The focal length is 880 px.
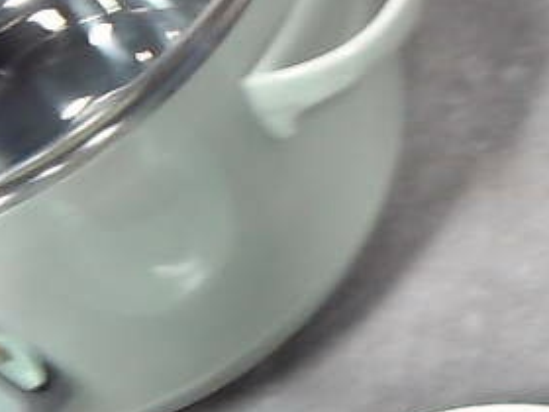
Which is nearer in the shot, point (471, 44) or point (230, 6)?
point (230, 6)

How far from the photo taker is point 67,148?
229 mm

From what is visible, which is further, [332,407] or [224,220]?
[332,407]

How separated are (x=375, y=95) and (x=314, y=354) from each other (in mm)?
98

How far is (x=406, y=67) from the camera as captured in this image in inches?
15.59

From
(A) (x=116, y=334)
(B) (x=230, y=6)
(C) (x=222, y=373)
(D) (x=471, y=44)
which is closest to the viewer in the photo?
(B) (x=230, y=6)

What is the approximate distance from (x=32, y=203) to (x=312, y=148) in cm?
8.2

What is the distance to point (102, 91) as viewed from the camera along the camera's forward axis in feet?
1.317

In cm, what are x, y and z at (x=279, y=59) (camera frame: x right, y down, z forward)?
(0.2, -3.9, 24.6)

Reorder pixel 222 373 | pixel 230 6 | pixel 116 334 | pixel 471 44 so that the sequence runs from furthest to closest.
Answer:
1. pixel 471 44
2. pixel 222 373
3. pixel 116 334
4. pixel 230 6

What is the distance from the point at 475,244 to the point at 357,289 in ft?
0.159

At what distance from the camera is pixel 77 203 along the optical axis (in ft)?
0.767

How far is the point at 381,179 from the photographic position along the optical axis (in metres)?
0.315

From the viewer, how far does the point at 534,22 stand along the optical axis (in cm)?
38.6

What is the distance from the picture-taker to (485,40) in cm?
39.0

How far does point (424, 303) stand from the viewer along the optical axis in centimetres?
32.4

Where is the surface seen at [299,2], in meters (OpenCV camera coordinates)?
(0.007, -0.056, 0.254)

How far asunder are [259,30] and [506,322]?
5.43 inches

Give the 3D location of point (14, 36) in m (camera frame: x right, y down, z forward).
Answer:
(-0.111, -0.073, 0.419)

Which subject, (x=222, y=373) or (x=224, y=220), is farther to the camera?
(x=222, y=373)

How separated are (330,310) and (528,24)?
0.519ft

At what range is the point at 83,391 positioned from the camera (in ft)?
0.926

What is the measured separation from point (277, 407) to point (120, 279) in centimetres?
9.6
